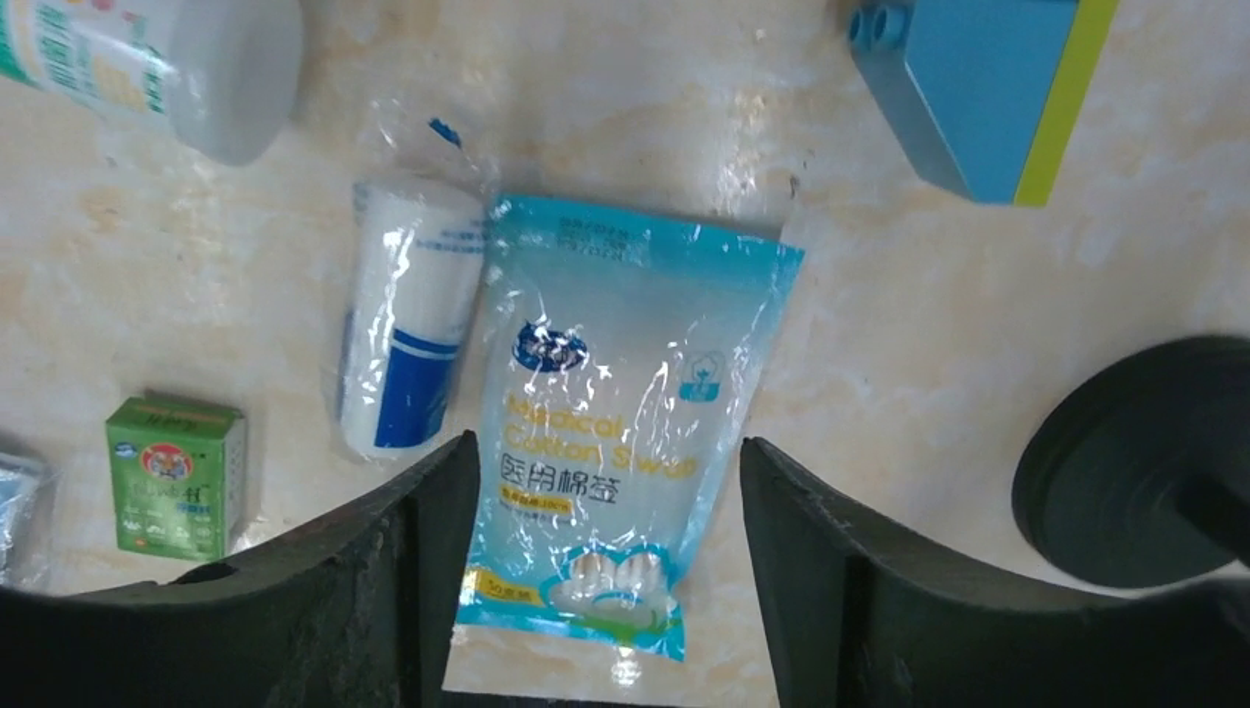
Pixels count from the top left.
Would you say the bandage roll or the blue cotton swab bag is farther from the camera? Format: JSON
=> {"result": "blue cotton swab bag"}
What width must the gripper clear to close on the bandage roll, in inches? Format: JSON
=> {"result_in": 1.3}
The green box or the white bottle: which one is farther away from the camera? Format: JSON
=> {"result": "green box"}
